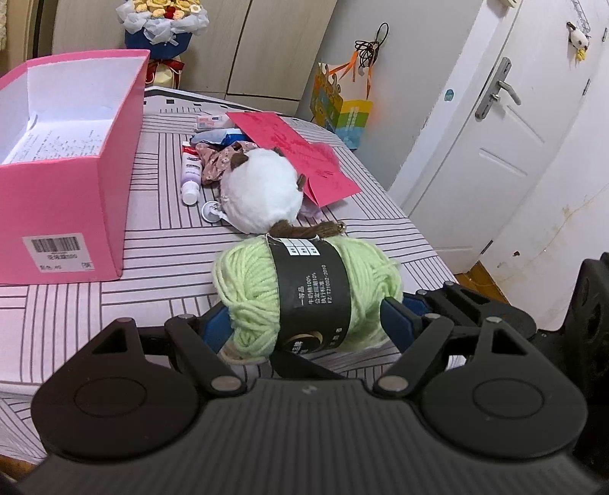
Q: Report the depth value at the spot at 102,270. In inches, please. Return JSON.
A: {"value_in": 6.6}
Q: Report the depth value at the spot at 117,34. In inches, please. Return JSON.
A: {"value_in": 23.3}
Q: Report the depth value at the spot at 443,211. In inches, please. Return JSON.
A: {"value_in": 38.1}
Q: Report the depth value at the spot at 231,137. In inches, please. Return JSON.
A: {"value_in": 12.0}
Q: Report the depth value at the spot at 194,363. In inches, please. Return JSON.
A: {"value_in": 2.6}
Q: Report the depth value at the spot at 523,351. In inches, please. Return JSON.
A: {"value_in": 2.5}
